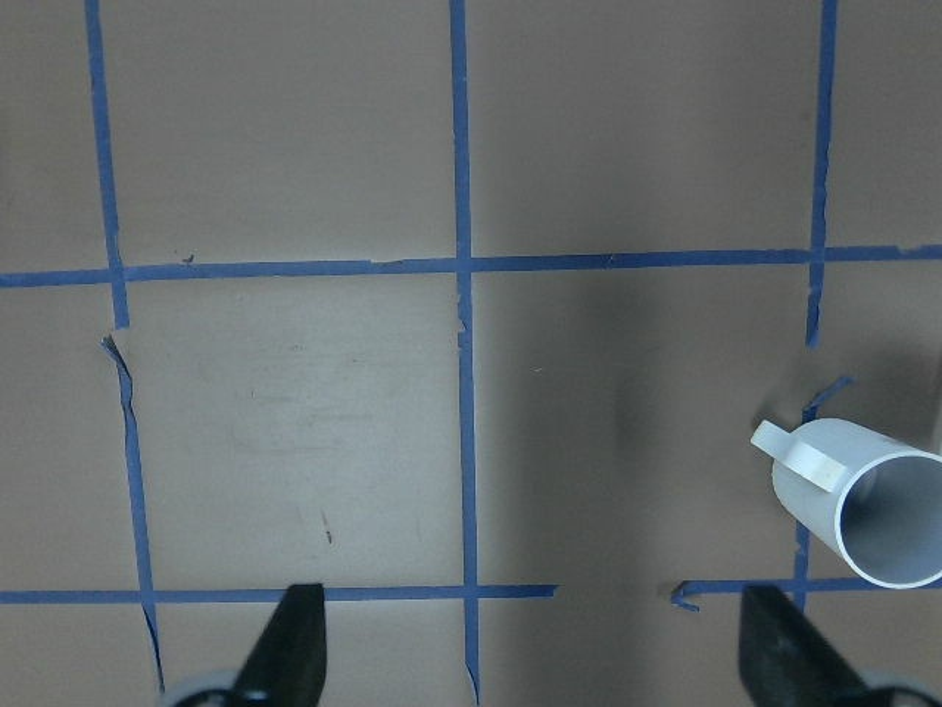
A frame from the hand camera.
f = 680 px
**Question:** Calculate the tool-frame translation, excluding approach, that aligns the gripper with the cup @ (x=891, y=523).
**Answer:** 0.262 m right and 0.083 m down

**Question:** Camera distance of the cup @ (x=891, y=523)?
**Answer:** 0.448 m

